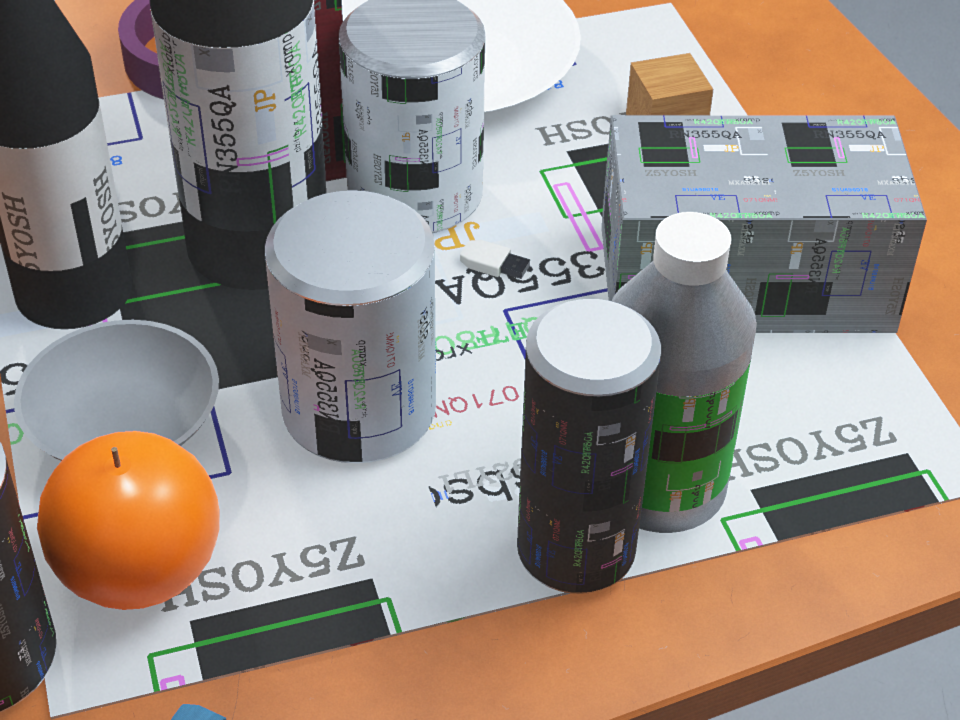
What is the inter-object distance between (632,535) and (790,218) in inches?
7.13

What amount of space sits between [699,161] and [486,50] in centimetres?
23.3

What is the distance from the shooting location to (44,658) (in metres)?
0.69

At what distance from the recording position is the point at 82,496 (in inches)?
26.96

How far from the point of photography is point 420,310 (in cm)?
73.5

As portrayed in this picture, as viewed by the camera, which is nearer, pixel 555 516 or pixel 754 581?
pixel 555 516

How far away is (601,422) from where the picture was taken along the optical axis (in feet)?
2.14

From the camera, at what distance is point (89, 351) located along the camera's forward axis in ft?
2.68

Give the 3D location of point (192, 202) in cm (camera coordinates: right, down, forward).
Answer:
(-14.4, -7.9, 84.2)

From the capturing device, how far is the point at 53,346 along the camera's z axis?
807 mm

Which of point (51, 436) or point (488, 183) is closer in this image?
point (51, 436)

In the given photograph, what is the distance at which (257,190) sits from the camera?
82.4 centimetres

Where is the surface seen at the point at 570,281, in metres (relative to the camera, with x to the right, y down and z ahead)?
(0.047, -0.041, 0.877)

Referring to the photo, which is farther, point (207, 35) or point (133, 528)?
point (207, 35)

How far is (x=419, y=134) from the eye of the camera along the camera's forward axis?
0.85 m

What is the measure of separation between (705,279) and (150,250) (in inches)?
13.54

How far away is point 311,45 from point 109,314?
176 mm
